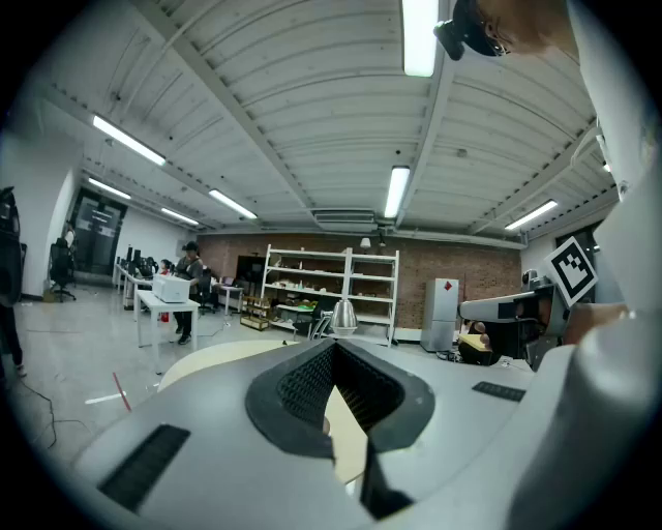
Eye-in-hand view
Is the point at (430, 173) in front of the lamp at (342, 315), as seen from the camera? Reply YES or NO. NO
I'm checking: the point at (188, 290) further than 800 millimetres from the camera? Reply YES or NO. YES
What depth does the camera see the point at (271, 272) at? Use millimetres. ~3998 millimetres
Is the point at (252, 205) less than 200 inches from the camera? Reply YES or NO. YES
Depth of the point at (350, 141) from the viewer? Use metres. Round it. ~1.58 metres
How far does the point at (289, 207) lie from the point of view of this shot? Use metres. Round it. ~3.46 metres
